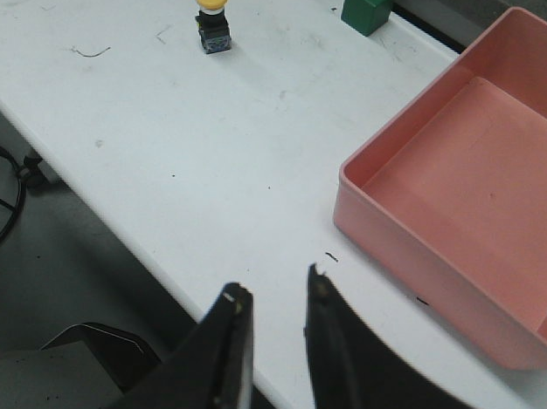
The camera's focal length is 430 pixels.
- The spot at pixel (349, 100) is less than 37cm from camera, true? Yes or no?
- No.
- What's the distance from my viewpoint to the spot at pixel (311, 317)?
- Around 10.0cm.
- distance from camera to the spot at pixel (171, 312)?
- Around 111.1cm.
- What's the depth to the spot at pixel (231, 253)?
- Around 43.8cm.
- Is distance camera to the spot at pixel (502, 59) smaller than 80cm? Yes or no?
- Yes.
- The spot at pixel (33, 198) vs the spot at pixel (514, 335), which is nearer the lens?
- The spot at pixel (514, 335).
